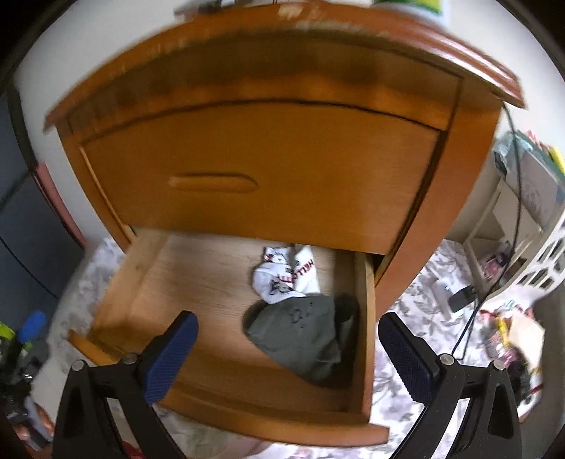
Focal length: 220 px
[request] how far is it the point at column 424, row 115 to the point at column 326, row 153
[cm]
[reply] 8.0 centimetres
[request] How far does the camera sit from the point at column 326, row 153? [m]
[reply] 0.149 metres
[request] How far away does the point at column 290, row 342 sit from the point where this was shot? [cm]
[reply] 25.1 centimetres
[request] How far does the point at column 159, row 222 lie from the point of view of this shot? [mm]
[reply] 248 millimetres
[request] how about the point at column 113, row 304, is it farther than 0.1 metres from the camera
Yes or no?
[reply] yes
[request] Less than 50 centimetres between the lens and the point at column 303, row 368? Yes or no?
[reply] yes
